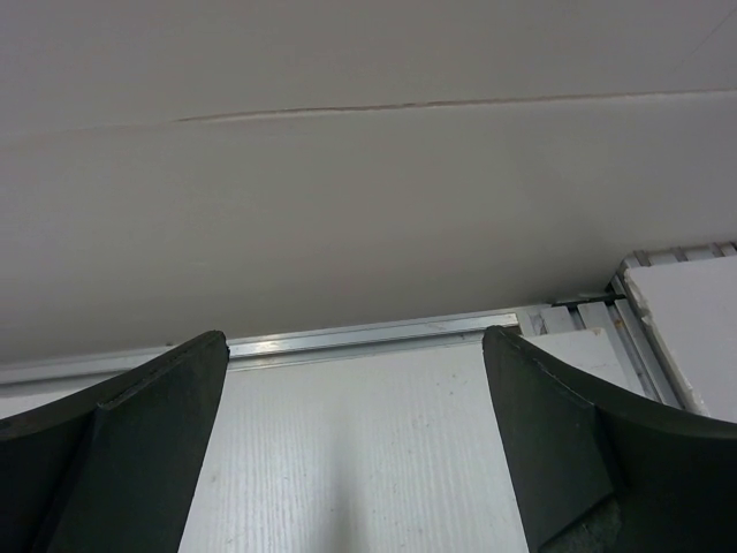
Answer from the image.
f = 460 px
Does the aluminium rail at column 369, row 336 appear deeper in the image than the point at column 253, row 107? True or false?
True

The point at column 361, row 101 is how far from the camera?
From the viewpoint of this photo, the point at column 361, row 101 is 22.4 centimeters away.

Now find how far the point at column 354, row 376 is from the aluminium rail at column 369, row 336.
The aluminium rail at column 369, row 336 and the point at column 354, row 376 sit about 4.2 centimeters from each other.

How far apart are the point at column 568, row 146 and the point at column 361, row 101 in real space, point to point?
The actual distance between the point at column 568, row 146 and the point at column 361, row 101 is close to 13.1 centimeters.

What depth would a depth sensor at the camera report for the point at column 25, row 408?
From the lens, the point at column 25, row 408 is about 28.4 centimeters away.

What is the depth value of the point at column 568, row 146?
The distance between the camera and the point at column 568, row 146 comes out to 27.0 centimeters.

